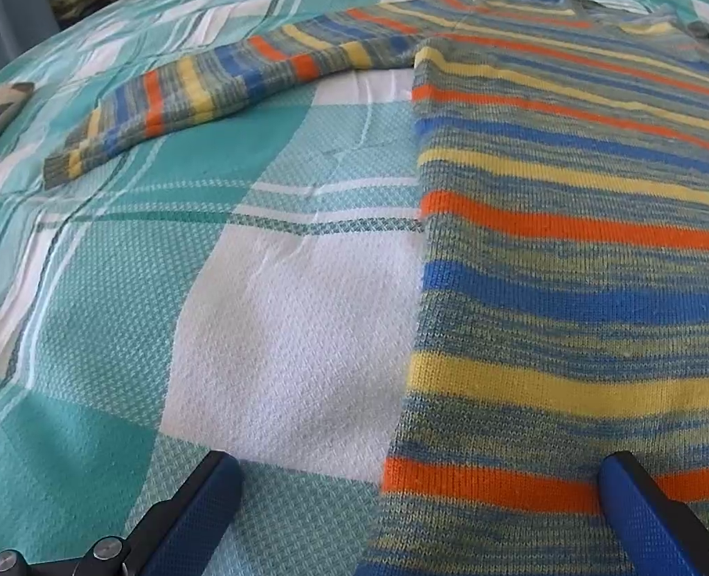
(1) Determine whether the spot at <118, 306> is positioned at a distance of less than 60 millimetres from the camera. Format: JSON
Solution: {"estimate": false}
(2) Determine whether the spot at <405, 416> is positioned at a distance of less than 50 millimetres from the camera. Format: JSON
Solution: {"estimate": false}
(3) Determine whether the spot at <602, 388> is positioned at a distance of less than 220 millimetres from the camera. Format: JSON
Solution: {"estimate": true}
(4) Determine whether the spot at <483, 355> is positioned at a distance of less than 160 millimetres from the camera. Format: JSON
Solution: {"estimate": true}
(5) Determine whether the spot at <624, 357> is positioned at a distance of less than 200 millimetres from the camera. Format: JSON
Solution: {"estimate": true}
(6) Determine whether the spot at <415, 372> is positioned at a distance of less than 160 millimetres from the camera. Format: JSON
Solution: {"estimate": true}
